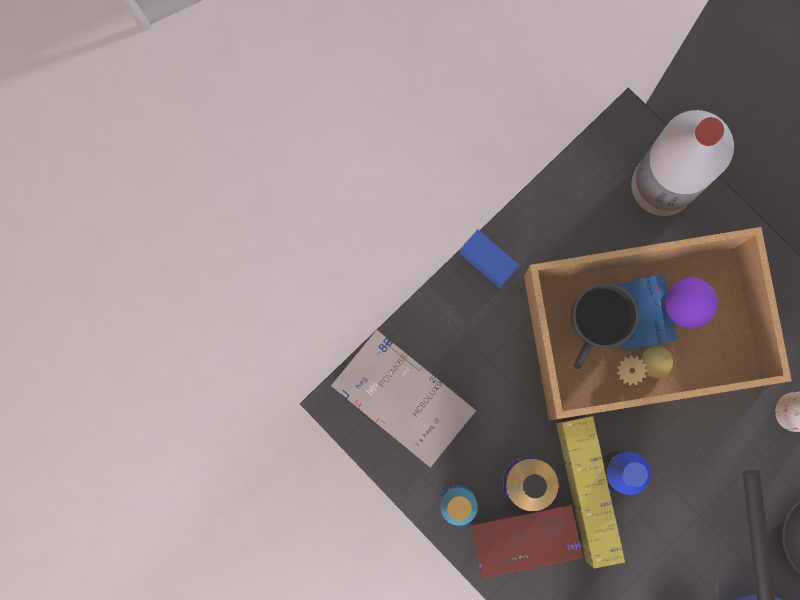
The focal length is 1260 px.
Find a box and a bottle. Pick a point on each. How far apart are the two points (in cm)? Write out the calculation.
Box: pixel (403, 398), depth ≈ 168.6 cm
Bottle: pixel (530, 484), depth ≈ 156.4 cm
Difference in the image plane ≈ 18.5 cm
Depth difference = 168.6 − 156.4 = 12.2 cm
Distance = √(difference in the image plane² + depth difference²) = √(18.5² + 12.2²) = 22.2 cm
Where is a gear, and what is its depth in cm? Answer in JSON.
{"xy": [629, 367], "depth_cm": 167.6}
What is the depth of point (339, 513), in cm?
235.6
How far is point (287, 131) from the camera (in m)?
2.440
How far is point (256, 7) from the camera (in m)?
2.469
